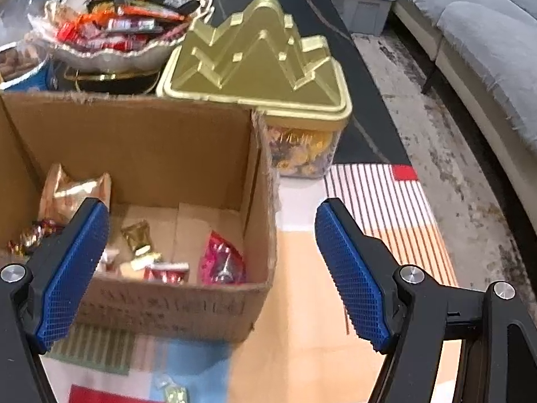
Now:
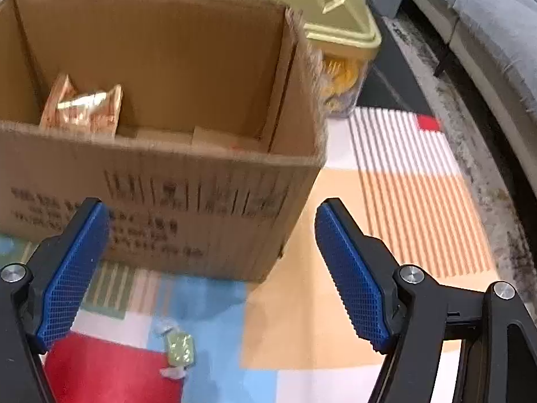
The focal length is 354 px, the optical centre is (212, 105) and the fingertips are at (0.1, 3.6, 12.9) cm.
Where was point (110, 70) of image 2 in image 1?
[98, 160]
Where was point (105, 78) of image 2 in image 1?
[94, 167]
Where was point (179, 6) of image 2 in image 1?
[153, 111]
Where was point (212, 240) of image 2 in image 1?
[194, 323]
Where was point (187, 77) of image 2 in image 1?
[167, 167]
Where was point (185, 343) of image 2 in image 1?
[180, 394]
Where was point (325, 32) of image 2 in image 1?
[296, 108]
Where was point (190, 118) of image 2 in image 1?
[174, 197]
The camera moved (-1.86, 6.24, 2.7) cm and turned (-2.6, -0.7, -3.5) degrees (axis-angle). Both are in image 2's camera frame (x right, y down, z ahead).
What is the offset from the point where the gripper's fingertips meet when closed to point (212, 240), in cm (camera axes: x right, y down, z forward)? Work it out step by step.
In image 1: (194, 323)
Lens distortion: too large to triangulate
Depth by eye ≈ 18.9 cm
Right of the camera ≈ 0.0 cm
Down from the camera ≈ 7.6 cm
From the fingertips = (right, down, depth) − fingertips = (0.0, 7.6, 18.9) − (0.1, 3.6, 12.9) = (-0.1, 4.0, 6.0) cm
Between the fingers? no
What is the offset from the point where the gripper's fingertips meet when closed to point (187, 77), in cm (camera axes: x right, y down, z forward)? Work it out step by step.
In image 1: (167, 167)
Lens distortion: small
Corrected for the turn = (167, 167) rotated by (2.6, 0.7, 3.5) degrees = (168, 148)
Parallax in y = 148 − 77 = 71 px
Pixels from centre = 148 − 105 = 43 px
Depth = (focal length × move down − pixels from centre × move ahead) ÷ parallax = (354 × 6.24 − 43 × 2.7) ÷ 71 = (2208.96 − 116.1) ÷ 71 = 2092.86 ÷ 71 = 29.5 cm
Right of the camera = (x − centre x) × depth ÷ focal length = (187 − 212) × 29.5 ÷ 354 = -2.1 cm
Down from the camera = (y − centre y) × depth ÷ focal length = (77 − 105) × 29.5 ÷ 354 = -2.3 cm
From the fingertips = (right, down, depth) − fingertips = (-2.1, -2.3, 29.5) − (0.1, 3.6, 12.9) = (-2.2, -5.9, 16.6) cm
Between the fingers? no
